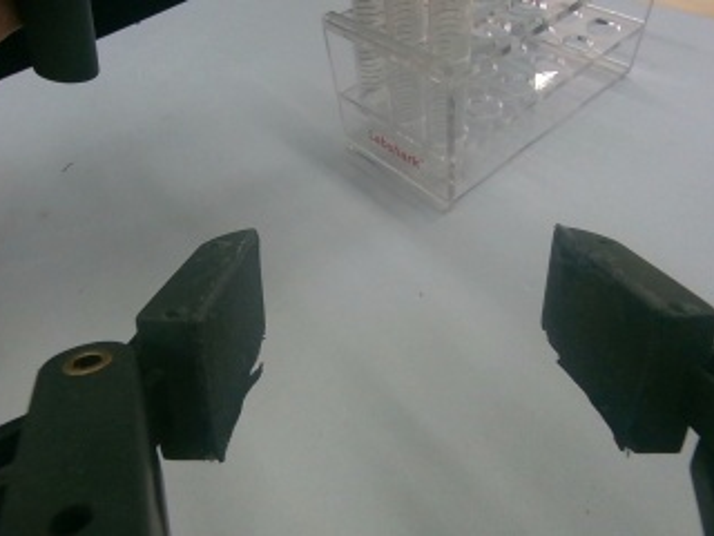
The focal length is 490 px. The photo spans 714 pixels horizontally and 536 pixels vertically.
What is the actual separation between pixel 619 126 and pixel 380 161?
129mm

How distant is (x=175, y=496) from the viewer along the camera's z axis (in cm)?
16.9

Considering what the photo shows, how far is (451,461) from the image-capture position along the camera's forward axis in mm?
164

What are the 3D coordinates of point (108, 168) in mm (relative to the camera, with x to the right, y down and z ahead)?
(-148, -59, 291)

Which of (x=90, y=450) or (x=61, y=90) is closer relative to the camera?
(x=90, y=450)

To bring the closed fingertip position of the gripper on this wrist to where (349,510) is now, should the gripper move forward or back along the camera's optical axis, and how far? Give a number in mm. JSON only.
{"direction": "forward", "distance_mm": 47}

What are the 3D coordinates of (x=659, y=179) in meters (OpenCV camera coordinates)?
(0.146, -0.042, 0.228)

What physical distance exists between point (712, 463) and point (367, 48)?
0.193m

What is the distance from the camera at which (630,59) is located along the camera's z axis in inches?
11.21

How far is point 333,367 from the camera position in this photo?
191 mm

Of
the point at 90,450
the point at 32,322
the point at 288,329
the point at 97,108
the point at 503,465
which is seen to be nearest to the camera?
the point at 90,450

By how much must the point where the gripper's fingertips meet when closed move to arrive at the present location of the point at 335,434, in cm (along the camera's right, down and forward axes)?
(-1.9, 5.2, 6.3)

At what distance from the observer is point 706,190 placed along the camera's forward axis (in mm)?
220

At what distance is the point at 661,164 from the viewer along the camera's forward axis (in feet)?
0.768

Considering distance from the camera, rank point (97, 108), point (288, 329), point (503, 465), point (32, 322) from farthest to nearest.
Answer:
1. point (97, 108)
2. point (32, 322)
3. point (288, 329)
4. point (503, 465)

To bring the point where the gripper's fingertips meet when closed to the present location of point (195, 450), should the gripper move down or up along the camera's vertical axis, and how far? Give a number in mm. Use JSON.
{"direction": "down", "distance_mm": 20}

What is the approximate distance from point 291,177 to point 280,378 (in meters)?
0.118

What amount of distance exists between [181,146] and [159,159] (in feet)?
0.051

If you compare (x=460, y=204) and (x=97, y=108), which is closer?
(x=460, y=204)

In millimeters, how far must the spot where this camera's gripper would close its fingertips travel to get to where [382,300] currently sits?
96

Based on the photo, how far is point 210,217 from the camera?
254 millimetres

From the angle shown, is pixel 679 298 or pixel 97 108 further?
pixel 97 108

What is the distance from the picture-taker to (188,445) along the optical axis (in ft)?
0.250

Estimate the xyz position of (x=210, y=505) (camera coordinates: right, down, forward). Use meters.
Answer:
(-0.050, 0.081, 0.166)

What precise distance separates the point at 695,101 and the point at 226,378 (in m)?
0.294

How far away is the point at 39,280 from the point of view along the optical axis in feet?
0.794

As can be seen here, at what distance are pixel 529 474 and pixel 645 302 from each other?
0.348ft
